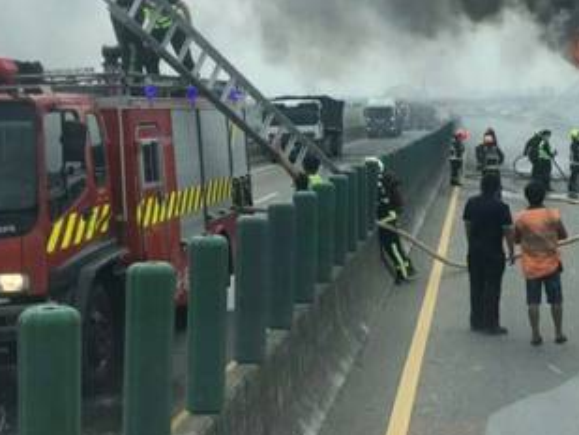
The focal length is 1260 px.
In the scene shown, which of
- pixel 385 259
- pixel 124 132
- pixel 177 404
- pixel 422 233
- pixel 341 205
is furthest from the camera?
pixel 422 233

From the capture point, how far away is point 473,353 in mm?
10340

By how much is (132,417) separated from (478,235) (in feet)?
23.1

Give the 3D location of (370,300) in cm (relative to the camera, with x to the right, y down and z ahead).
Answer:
(80, 83, 1261)

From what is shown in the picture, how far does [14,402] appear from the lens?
9092 mm

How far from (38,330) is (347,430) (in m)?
4.35

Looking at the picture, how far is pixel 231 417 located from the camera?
571 cm

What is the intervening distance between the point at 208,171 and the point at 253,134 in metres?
2.00

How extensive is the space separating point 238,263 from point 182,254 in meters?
4.58

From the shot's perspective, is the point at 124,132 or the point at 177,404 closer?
the point at 177,404

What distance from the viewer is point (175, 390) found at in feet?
29.0

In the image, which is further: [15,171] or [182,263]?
[182,263]

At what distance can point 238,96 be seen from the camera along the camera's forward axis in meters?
14.8

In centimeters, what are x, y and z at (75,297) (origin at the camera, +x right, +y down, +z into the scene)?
(-141, 53, 874)

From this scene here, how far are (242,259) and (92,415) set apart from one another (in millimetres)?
2213

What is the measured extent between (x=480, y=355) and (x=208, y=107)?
4.28 metres

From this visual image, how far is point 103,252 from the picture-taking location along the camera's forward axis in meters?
9.47

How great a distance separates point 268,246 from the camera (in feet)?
23.6

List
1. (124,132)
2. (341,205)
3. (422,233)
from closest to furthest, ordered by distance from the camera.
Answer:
(124,132)
(341,205)
(422,233)

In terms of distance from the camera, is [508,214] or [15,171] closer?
[15,171]

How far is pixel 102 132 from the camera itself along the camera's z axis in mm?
9677

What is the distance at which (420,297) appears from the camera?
13817 millimetres

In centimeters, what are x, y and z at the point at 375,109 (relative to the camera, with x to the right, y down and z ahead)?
(494, -621, 7281)
